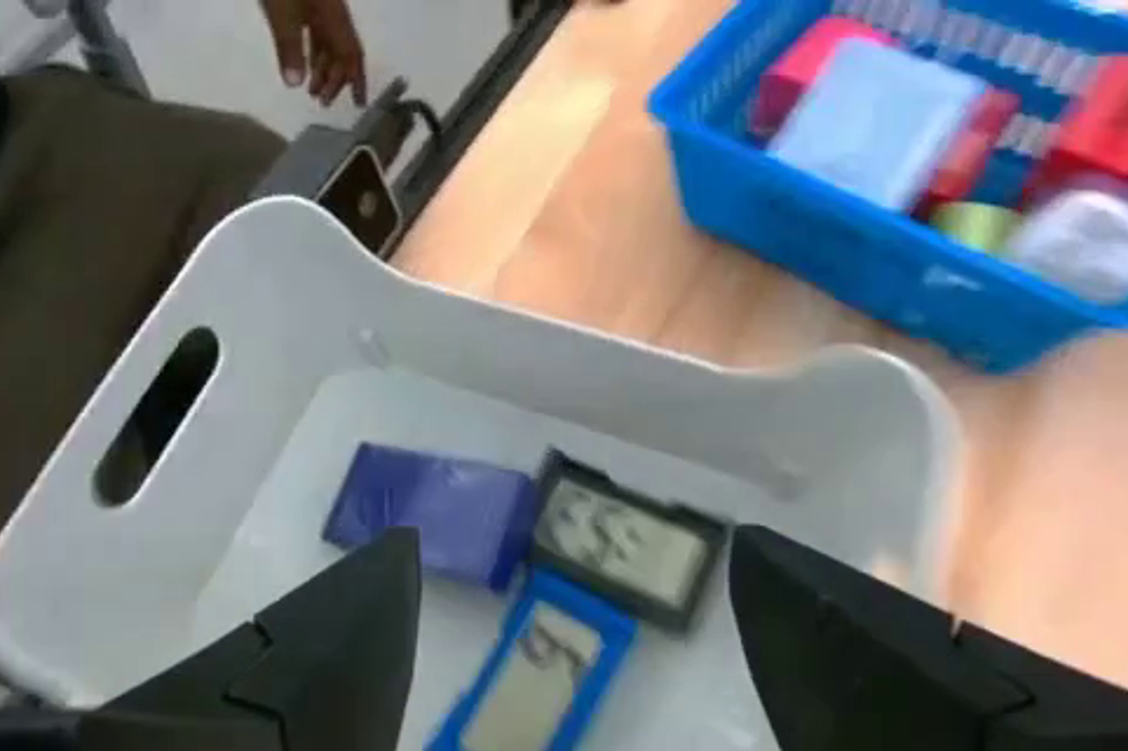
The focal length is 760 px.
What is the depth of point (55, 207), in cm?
55.7
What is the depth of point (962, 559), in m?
0.22
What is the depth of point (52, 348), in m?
0.52
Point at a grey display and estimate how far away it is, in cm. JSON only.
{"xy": [627, 545], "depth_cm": 22.4}
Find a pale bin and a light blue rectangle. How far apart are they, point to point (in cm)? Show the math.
Pale bin: pixel (219, 308), depth ≈ 21.5 cm
Light blue rectangle: pixel (873, 118), depth ≈ 22.8 cm
Gap across the image ≈ 20.2 cm
Depth gap = 22.8 − 21.5 = 1.3 cm
Straight-line distance = √(gap across the image² + depth gap²) = √(20.2² + 1.3²) = 20.2 cm
